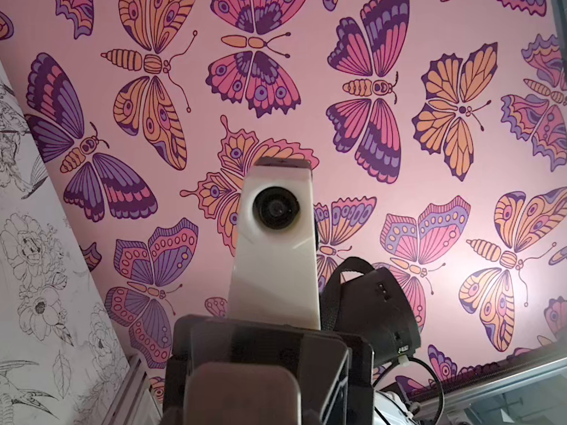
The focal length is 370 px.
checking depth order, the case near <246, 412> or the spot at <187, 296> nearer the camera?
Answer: case near <246, 412>
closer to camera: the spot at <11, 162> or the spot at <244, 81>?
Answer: spot at <11, 162>
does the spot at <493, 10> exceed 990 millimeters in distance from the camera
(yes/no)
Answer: No.
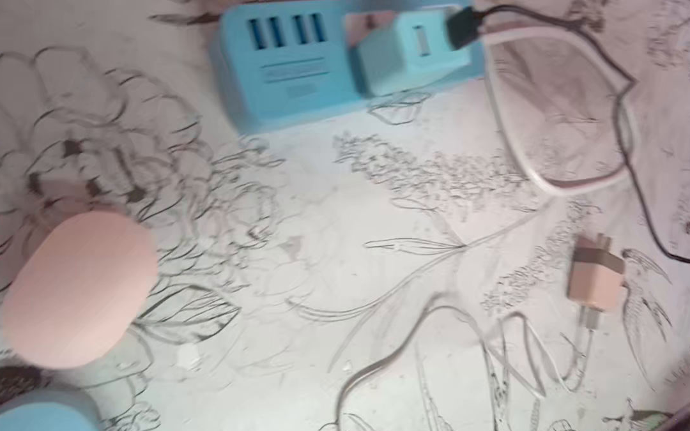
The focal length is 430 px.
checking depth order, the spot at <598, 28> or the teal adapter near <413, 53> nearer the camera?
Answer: teal adapter near <413, 53>
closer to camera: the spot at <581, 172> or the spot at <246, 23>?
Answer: spot at <246, 23>
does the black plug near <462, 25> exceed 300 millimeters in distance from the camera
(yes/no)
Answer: No.
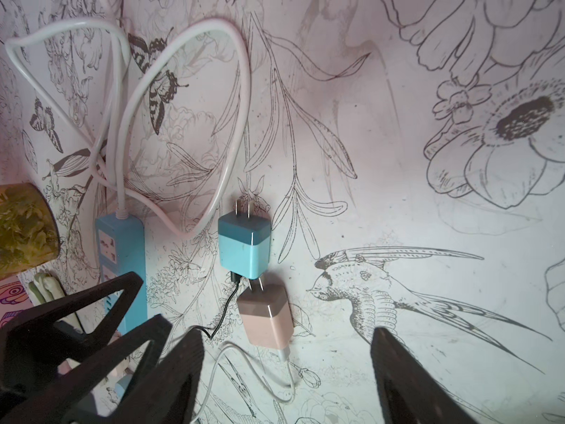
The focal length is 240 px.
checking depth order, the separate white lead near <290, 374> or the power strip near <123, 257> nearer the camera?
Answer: separate white lead
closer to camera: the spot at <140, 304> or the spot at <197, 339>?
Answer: spot at <197, 339>
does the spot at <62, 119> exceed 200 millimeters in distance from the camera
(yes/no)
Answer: Yes.
